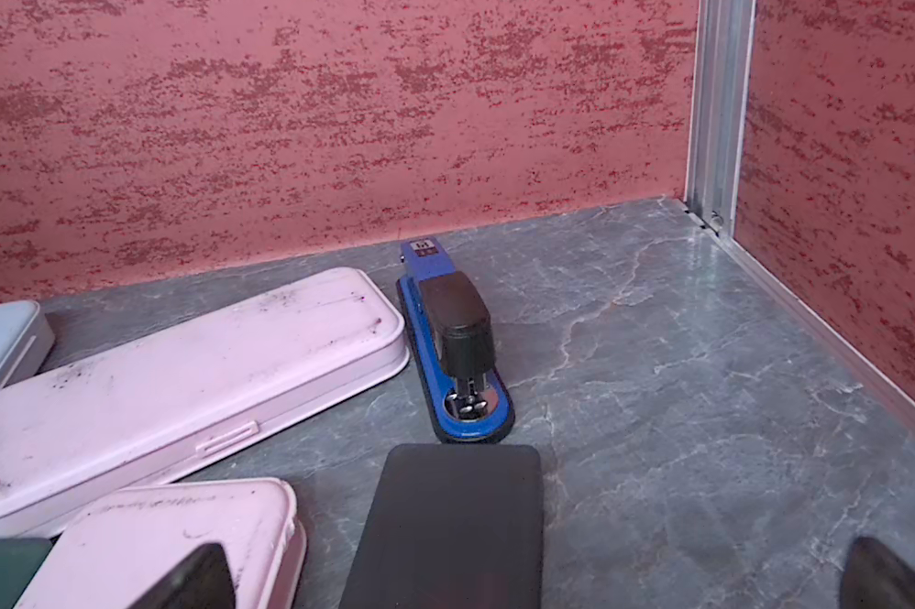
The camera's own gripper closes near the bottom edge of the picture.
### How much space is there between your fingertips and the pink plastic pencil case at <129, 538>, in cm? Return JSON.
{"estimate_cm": 21.3}

